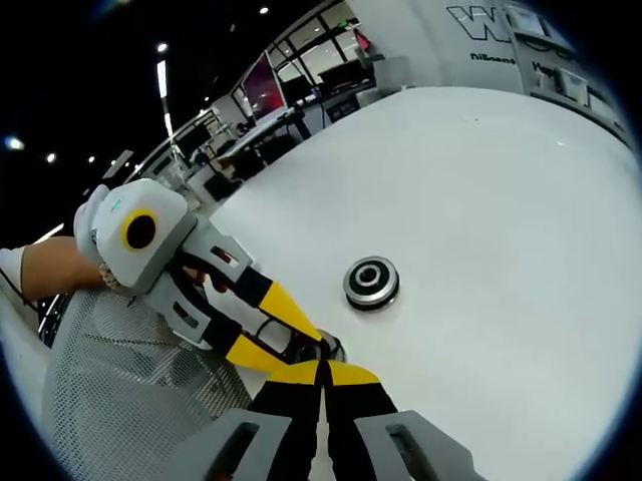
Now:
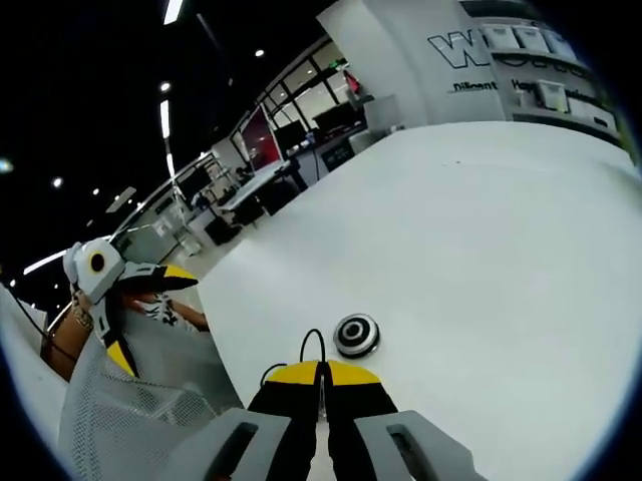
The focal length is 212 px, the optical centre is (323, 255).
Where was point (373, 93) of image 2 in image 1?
[384, 53]
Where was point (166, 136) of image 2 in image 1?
[163, 96]
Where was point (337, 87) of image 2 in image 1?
[346, 46]
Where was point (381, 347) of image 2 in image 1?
[400, 298]
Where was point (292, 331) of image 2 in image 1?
[294, 278]
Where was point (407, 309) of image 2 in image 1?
[429, 256]
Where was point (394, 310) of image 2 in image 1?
[414, 256]
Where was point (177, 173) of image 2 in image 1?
[175, 132]
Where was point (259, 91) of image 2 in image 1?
[263, 48]
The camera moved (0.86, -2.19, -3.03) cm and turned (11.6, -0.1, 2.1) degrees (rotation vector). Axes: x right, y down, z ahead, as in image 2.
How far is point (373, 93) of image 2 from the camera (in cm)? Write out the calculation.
Match in image 1: (384, 53)
Lens distortion: too large to triangulate
Depth by eye ≈ 174.5 cm
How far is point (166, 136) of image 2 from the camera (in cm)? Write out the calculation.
Match in image 1: (163, 96)
Lens distortion: too large to triangulate
Depth by eye ≈ 241.9 cm
